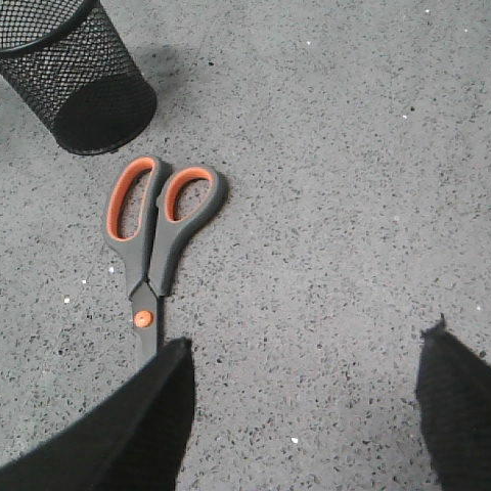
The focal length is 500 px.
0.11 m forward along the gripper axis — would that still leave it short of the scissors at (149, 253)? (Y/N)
Y.
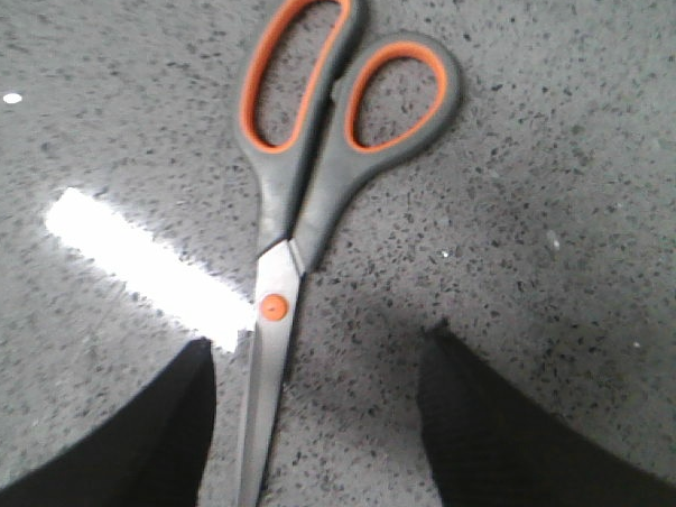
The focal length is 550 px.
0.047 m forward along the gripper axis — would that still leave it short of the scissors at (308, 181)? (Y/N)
Y.
